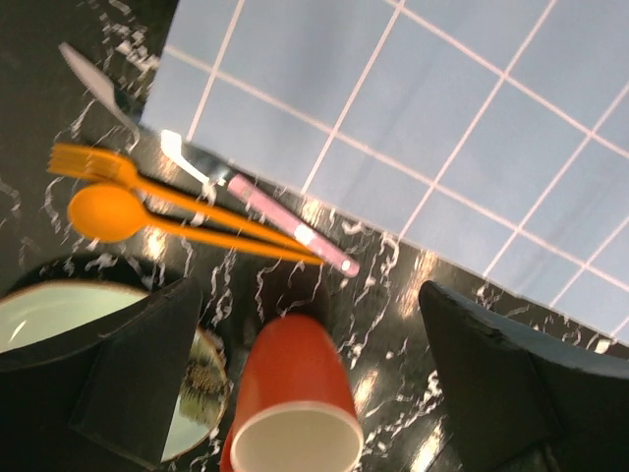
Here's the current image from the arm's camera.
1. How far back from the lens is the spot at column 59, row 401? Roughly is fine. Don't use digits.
three inches
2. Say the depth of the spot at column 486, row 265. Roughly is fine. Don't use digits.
twelve inches
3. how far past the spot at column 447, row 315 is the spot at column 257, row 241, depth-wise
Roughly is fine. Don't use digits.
six inches
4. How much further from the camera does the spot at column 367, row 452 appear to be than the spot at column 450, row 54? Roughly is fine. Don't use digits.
six inches
